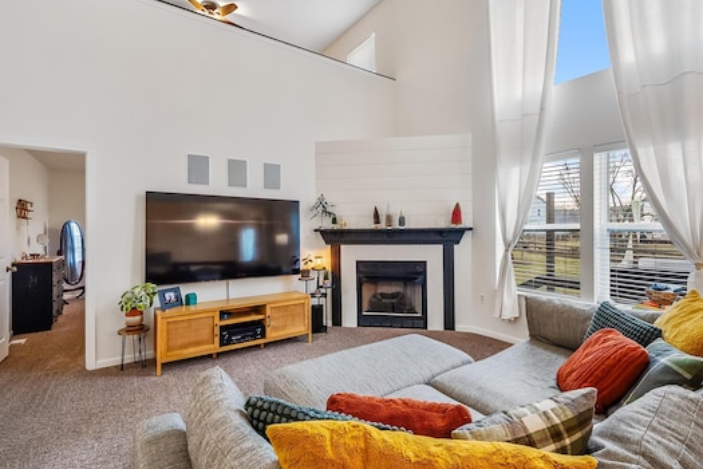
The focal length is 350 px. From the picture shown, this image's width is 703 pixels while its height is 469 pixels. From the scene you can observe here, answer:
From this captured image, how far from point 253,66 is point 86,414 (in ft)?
11.9

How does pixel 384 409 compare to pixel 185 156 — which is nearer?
pixel 384 409

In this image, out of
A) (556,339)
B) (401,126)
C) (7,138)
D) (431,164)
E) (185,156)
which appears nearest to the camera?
(556,339)

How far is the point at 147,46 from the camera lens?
11.5 feet

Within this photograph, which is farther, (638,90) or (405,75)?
(405,75)

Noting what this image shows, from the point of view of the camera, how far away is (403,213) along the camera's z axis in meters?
4.49

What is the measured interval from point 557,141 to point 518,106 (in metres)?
0.55

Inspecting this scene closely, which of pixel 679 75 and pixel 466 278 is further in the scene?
pixel 466 278

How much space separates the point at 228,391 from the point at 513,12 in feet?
14.1

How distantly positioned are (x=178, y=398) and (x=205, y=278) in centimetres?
127

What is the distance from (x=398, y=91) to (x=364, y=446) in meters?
5.25

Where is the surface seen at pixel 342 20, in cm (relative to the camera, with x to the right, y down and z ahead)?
(-15, -364, 585)

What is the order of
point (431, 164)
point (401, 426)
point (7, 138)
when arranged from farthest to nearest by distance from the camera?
point (431, 164)
point (7, 138)
point (401, 426)

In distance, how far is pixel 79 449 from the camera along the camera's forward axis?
6.80ft

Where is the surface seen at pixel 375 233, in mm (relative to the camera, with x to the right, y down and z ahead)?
(315, -15, 4434)

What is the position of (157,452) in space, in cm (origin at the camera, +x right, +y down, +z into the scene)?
(-54, 61, 102)

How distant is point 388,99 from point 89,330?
4577 millimetres

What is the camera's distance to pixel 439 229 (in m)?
4.20

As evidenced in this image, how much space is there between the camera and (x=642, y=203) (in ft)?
9.51

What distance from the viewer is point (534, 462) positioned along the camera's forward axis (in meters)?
0.64

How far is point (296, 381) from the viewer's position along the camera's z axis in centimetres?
184

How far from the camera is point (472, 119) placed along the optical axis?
4.18 metres

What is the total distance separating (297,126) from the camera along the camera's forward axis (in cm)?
440
